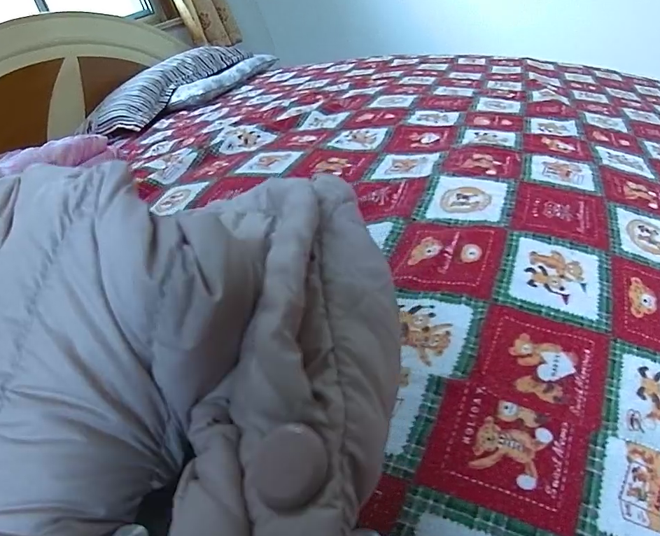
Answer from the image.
Q: dist the surface at column 58, row 73 to the surface at column 109, row 497? Measure in meters. Tell me briefly.
A: Approximately 1.519 m.
Q: Guess how far the surface at column 309, row 119 is from the lens. Measure in meters. Tell me briefly.
A: Depth: 0.763 m.
Q: quick check: the surface at column 58, row 73 or the surface at column 267, row 455 closer to cam? Tell me briefly.
A: The surface at column 267, row 455.
Q: The surface at column 109, row 497 is how far from the camera? Measure in meters. Tell me briefly.
A: 0.078 m.
Q: hey which is further back, the surface at column 427, row 469 or the surface at column 80, row 96
Tell me briefly.
A: The surface at column 80, row 96 is the more distant one.
Q: If you measured straight from the surface at column 309, row 119 to the surface at column 80, row 96 with a ruler, what would you get? Measure in meters. Tell me briefly.
A: Around 0.977 m.
Q: What depth does the camera see the surface at column 31, row 78 at? Measure in meters. Tell me briefly.
A: 1.037 m, roughly.
